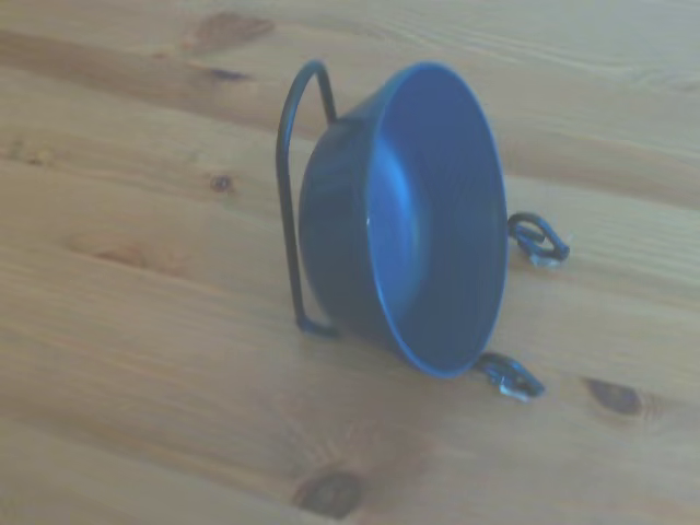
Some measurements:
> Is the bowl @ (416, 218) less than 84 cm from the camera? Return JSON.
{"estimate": true}
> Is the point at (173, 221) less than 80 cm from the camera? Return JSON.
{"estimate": true}
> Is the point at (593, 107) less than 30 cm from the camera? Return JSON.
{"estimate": false}
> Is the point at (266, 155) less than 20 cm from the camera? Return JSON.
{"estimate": false}
